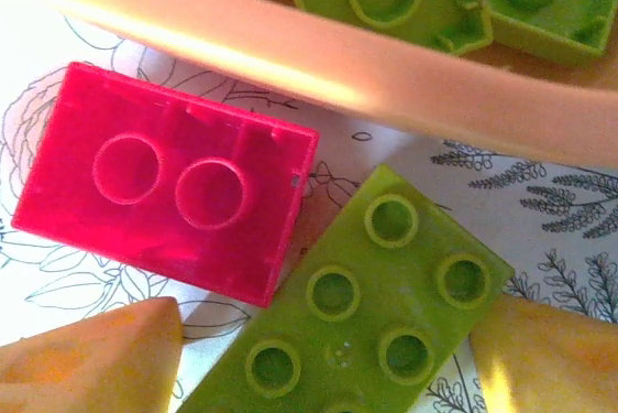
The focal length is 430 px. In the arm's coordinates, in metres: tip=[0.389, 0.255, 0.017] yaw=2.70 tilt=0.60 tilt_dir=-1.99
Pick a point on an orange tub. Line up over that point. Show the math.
Orange tub: pixel (296, 55)
Where the gripper would land: (326, 317)
Offset right in the image ≈ -0.001 m
Offset up in the image ≈ 0.034 m
Image right, in the arm's axes = (cos(yaw), sin(yaw)) = (cos(2.70), sin(2.70)) = (-0.904, 0.427)
Image up, in the arm's axes = (-sin(yaw), cos(yaw)) = (-0.427, -0.904)
Move = offset right * image right + offset up * image up = -0.001 * (-0.904, 0.427) + 0.034 * (-0.427, -0.904) = (-0.014, -0.031) m
New position = tip + move = (0.389, 0.255) + (-0.014, -0.031) = (0.375, 0.224) m
Distance to move = sqrt((-0.014)^2 + (-0.031)^2) = 0.034 m
Lined up to begin with (within 0.02 m)? 0.034 >= 0.02, so no
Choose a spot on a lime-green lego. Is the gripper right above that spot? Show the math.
Lime-green lego: pixel (362, 319)
Where the gripper would land: (326, 317)
Offset right in the image ≈ 0.006 m
Offset up in the image ≈ 0.003 m
Image right, in the arm's axes = (cos(yaw), sin(yaw)) = (cos(2.70), sin(2.70)) = (-0.904, 0.427)
Image up, in the arm's axes = (-sin(yaw), cos(yaw)) = (-0.427, -0.904)
Move = offset right * image right + offset up * image up = 0.006 * (-0.904, 0.427) + 0.003 * (-0.427, -0.904) = (-0.007, 0.000) m
New position = tip + move = (0.389, 0.255) + (-0.007, 0.000) = (0.382, 0.255) m
Distance to move = sqrt((-0.007)^2 + 0.000^2) = 0.007 m
Lined up (within 0.02 m)? 0.007 < 0.02, so yes
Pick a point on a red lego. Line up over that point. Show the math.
Red lego: pixel (164, 181)
Where the gripper would land: (326, 317)
Offset right in the image ≈ -0.029 m
Offset up in the image ≈ 0.028 m
Image right, in the arm's axes = (cos(yaw), sin(yaw)) = (cos(2.70), sin(2.70)) = (-0.904, 0.427)
Image up, in the arm's axes = (-sin(yaw), cos(yaw)) = (-0.427, -0.904)
Move = offset right * image right + offset up * image up = -0.029 * (-0.904, 0.427) + 0.028 * (-0.427, -0.904) = (0.014, -0.038) m
New position = tip + move = (0.389, 0.255) + (0.014, -0.038) = (0.403, 0.217) m
Distance to move = sqrt(0.014^2 + (-0.038)^2) = 0.040 m
Lined up to begin with (within 0.02 m)? 0.040 >= 0.02, so no
